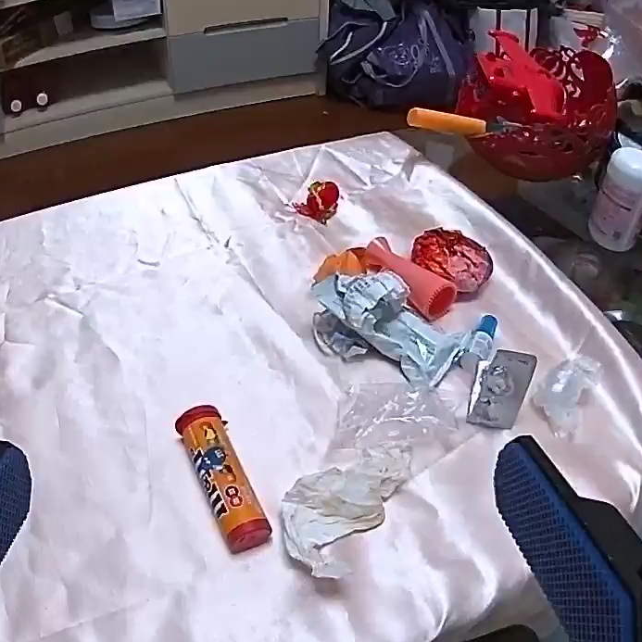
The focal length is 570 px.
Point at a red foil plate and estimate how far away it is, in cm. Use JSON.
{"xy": [451, 261], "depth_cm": 47.7}
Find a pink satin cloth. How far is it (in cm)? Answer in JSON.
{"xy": [44, 353], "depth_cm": 44.9}
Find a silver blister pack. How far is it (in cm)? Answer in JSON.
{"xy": [498, 394], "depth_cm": 37.0}
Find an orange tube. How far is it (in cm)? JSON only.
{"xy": [223, 478], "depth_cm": 33.7}
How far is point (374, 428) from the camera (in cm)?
38.7
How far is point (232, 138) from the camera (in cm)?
154.5
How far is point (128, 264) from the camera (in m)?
0.532
